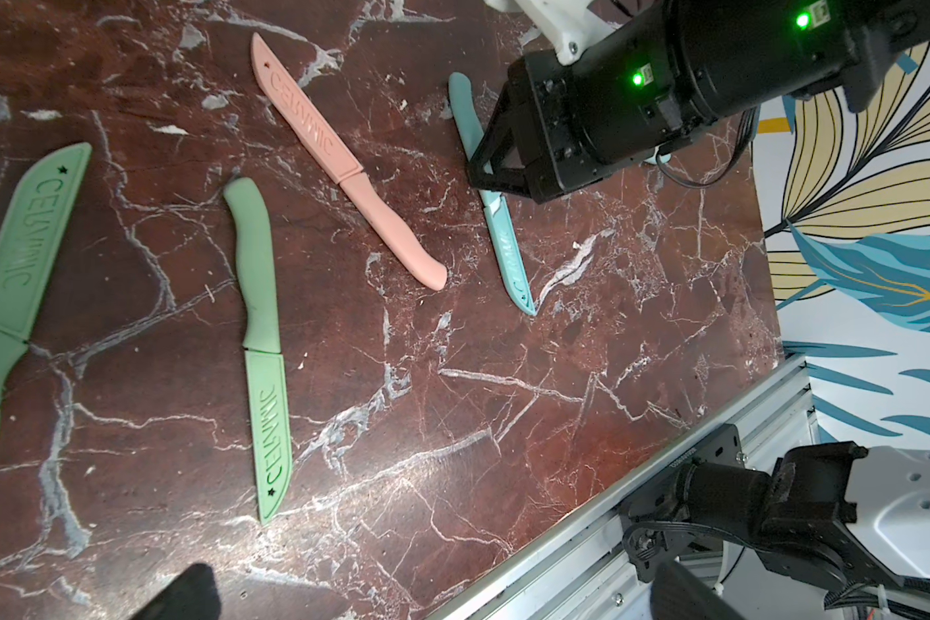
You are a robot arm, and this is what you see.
Is the green knives at [263, 346] within 4 centimeters of the gripper's line of approach?
Answer:
nope
What distance separates the green knives at [263, 346] from the camera? (in cm) Tell me briefly.
Answer:
Depth: 23.7 centimeters.
